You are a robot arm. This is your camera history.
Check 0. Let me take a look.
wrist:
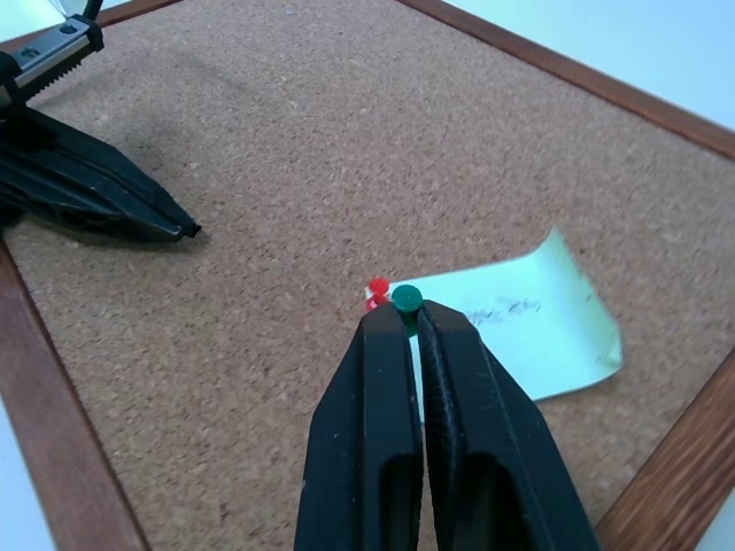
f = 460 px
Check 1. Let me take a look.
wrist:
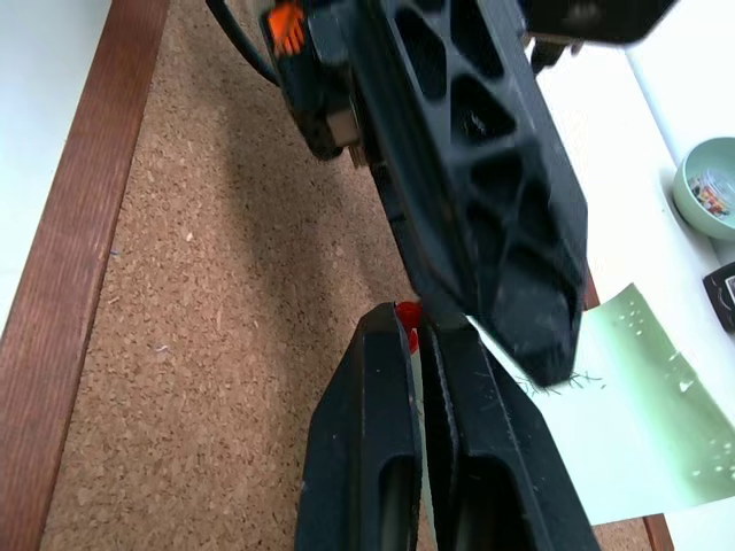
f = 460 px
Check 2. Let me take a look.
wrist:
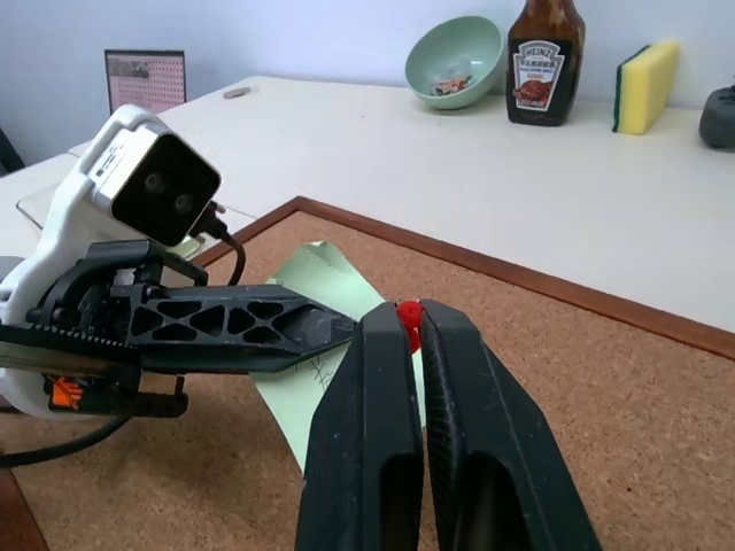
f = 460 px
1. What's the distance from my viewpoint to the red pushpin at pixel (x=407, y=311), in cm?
9.0 cm
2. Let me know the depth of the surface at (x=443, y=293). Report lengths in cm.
28.8 cm
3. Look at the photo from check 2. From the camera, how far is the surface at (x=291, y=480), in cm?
20.0 cm
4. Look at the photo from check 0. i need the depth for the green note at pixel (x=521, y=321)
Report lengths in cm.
15.1 cm
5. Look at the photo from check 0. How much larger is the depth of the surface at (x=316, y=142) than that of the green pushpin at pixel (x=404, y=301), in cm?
11.1 cm
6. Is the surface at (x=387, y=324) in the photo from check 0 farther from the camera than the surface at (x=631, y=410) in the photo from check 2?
no
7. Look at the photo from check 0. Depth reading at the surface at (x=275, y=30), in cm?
27.6 cm
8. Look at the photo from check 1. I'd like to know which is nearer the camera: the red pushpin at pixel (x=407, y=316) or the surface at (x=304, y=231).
the red pushpin at pixel (x=407, y=316)
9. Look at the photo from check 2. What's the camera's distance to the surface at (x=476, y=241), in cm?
34.8 cm
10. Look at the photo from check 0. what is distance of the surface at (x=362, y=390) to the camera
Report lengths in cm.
6.9 cm
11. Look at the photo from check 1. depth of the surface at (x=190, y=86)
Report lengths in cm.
17.1 cm
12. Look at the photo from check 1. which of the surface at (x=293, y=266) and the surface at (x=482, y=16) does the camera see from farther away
the surface at (x=293, y=266)
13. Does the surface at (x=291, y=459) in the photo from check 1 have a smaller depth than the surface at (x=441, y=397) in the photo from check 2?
no
